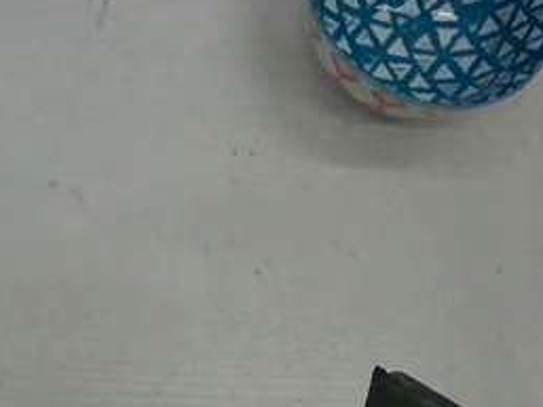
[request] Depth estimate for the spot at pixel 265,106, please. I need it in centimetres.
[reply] about 40.9 cm
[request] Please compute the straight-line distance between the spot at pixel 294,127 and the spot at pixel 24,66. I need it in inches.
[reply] about 5.2 in
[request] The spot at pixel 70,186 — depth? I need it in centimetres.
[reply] about 37.1 cm
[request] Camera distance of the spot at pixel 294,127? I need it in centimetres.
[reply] about 41.0 cm
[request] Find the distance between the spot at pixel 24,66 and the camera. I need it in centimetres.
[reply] about 38.6 cm
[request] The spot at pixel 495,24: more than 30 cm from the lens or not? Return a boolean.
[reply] true
